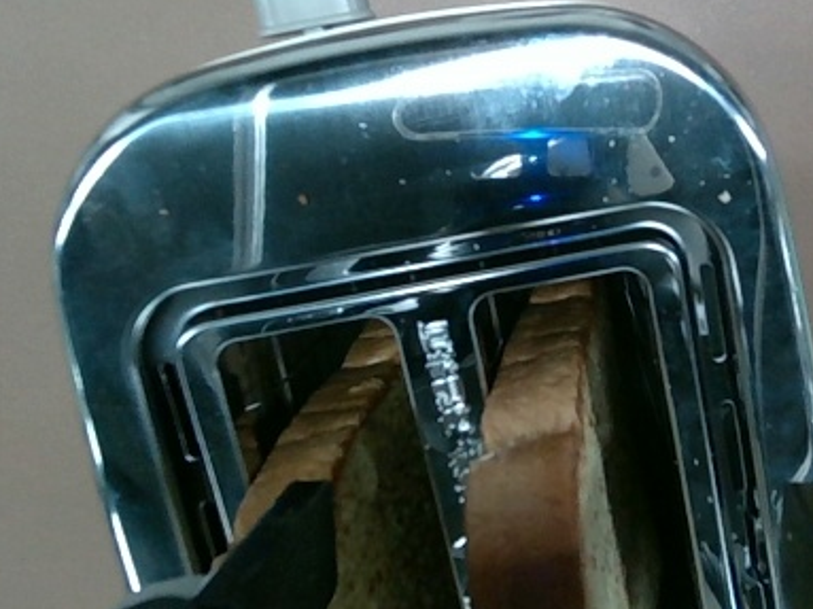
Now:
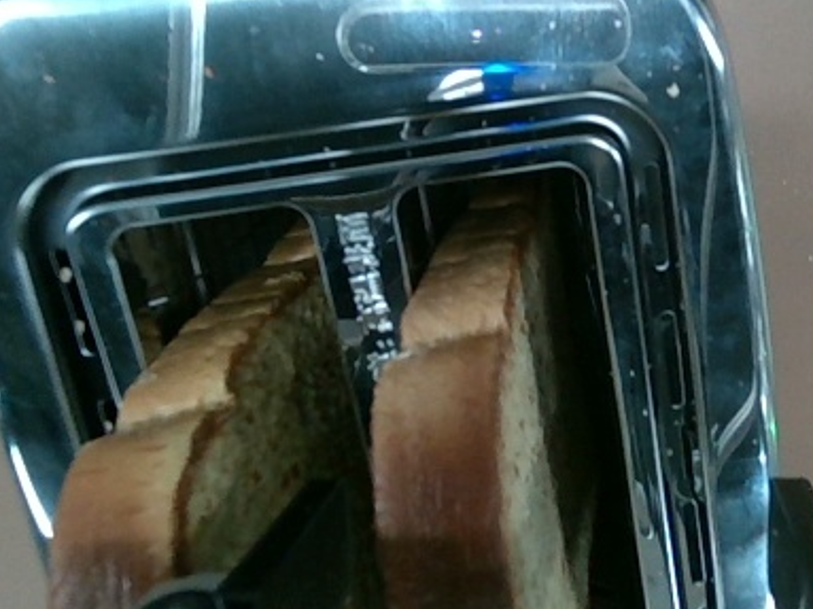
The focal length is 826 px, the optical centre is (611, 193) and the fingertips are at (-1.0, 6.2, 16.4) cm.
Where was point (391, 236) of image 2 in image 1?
[468, 342]
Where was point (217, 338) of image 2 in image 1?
[315, 452]
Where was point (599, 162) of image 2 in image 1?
[658, 264]
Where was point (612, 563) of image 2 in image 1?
out of view
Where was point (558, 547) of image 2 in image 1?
out of view
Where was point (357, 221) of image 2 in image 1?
[437, 329]
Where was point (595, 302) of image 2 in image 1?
[657, 394]
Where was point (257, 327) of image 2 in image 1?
[350, 440]
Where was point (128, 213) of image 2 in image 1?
[230, 329]
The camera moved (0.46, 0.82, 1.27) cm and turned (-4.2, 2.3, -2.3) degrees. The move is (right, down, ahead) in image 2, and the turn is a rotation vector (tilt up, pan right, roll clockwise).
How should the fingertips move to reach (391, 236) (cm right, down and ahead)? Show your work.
Same point in image 1: (468, 342)
Lens distortion: small
Without the rotation = (468, 342) rotated by (4.2, -2.3, 2.3) degrees = (431, 275)
Parallax in x = 431 - 391 = 40 px
Pixels from centre = 431 - 611 = -180 px
Depth = (focal length × move right - pixels from centre × move ahead) / parallax = (826 × 0.46 - (-180) × 1.27) / 40 = (379.96 - (-228.6)) / 40 = 608.56 / 40 = 15.2 cm
Right of the camera = (x - centre x) × depth / focal length = (391 - 611) × 15.2 / 826 = -4.0 cm
Down from the camera = (y - centre y) × depth / focal length = (236 - 193) × 15.2 / 826 = 0.8 cm
Offset = (right, down, depth) - fingertips = (-4.0, 0.8, 15.2) - (-1.0, 6.2, 16.4) = (-3.0, -5.4, -1.2) cm
Would closing now pinch that exact spot? no
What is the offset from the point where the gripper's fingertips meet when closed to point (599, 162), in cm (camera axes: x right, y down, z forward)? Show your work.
Same point in image 1: (658, 264)
Lens distortion: small
Without the rotation = (658, 264) rotated by (4.2, -2.3, 2.3) degrees = (623, 204)
Parallax in y = 204 - 162 = 42 px
Pixels from centre = 204 - 193 = 11 px
Depth = (focal length × move down - pixels from centre × move ahead) / parallax = (826 × 0.82 - 11 × 1.27) / 42 = (677.32 - 13.97) / 42 = 663.35 / 42 = 15.8 cm
Right of the camera = (x - centre x) × depth / focal length = (599 - 611) × 15.8 / 826 = -0.2 cm
Down from the camera = (y - centre y) × depth / focal length = (162 - 193) × 15.8 / 826 = -0.6 cm
Offset = (right, down, depth) - fingertips = (-0.2, -0.6, 15.8) - (-1.0, 6.2, 16.4) = (0.8, -6.8, -0.6) cm
Would closing now pinch that exact spot? no
